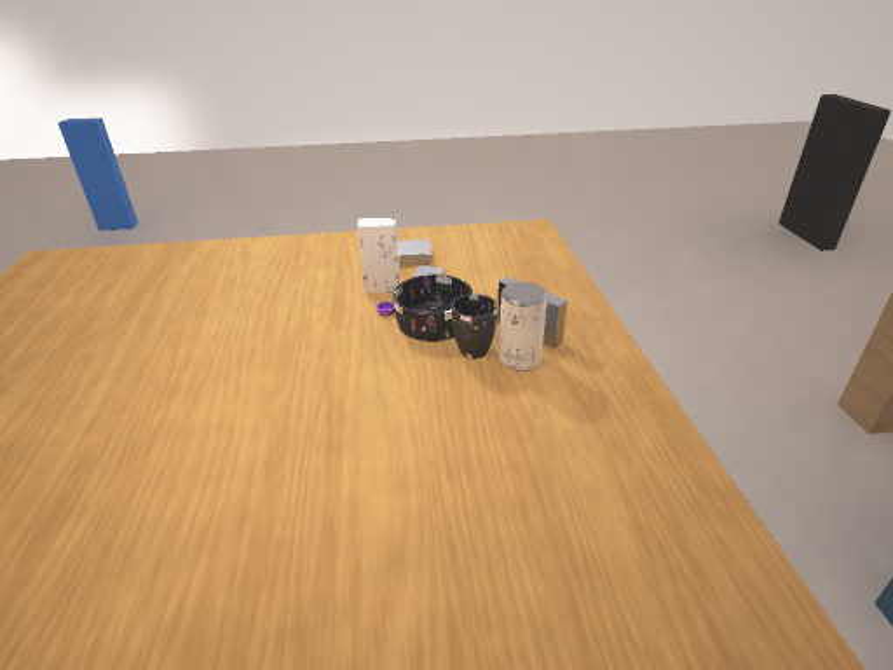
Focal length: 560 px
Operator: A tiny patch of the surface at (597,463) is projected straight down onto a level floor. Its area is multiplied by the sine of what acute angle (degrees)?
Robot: 90
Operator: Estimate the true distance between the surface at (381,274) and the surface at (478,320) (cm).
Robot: 28.8
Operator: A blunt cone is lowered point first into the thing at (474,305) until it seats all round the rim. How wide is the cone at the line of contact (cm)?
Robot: 6.4
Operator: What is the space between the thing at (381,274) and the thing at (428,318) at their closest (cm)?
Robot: 5.7
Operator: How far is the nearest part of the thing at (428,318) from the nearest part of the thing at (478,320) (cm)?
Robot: 1.2
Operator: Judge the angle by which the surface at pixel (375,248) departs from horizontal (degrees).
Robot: 90
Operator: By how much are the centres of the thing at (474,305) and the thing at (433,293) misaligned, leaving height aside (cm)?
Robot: 11.3
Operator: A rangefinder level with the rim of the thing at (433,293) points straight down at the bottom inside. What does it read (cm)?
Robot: 5.3
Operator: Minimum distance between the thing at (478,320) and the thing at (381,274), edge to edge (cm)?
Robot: 20.2
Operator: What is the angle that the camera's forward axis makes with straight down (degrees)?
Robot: 56
